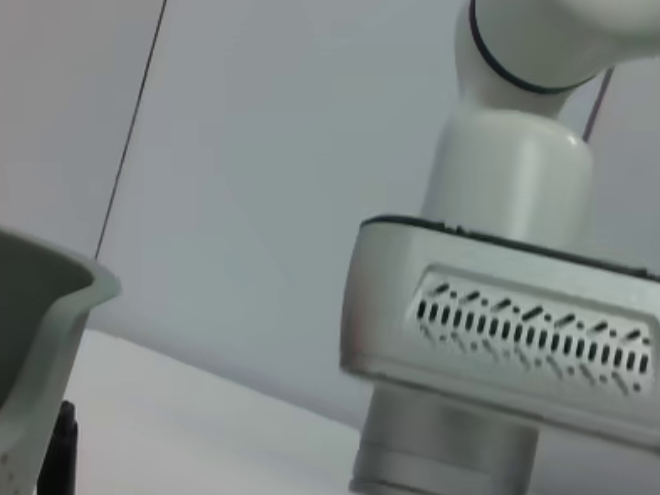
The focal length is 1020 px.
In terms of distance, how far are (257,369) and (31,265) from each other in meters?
0.559

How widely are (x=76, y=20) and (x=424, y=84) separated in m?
0.294

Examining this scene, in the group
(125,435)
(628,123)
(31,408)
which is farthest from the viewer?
(628,123)

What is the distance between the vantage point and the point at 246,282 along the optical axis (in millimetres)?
935

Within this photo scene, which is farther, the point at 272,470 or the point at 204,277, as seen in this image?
the point at 204,277

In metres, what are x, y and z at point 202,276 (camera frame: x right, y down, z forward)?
(-0.118, 0.026, 0.943)

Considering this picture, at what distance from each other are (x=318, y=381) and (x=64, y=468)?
488mm

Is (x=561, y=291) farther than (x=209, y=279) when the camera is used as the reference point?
No

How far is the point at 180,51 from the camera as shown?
0.926m

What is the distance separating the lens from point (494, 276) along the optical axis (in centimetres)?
33.8

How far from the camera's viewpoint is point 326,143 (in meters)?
0.909

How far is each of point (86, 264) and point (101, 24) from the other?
1.772 feet

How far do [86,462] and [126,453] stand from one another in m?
0.036

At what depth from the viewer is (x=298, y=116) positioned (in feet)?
2.989

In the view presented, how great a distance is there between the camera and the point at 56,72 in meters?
0.829

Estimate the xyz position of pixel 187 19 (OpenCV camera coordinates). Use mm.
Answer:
(-128, -205, 921)

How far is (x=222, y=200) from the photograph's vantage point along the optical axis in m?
0.932

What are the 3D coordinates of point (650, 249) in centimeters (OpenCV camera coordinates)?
(26.8, 0.2, 86.1)

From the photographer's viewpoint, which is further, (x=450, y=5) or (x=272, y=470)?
(x=450, y=5)

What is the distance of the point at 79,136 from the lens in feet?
2.960

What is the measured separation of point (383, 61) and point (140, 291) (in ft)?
1.014

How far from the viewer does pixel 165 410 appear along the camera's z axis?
79.2cm

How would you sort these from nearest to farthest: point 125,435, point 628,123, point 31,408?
point 31,408
point 125,435
point 628,123
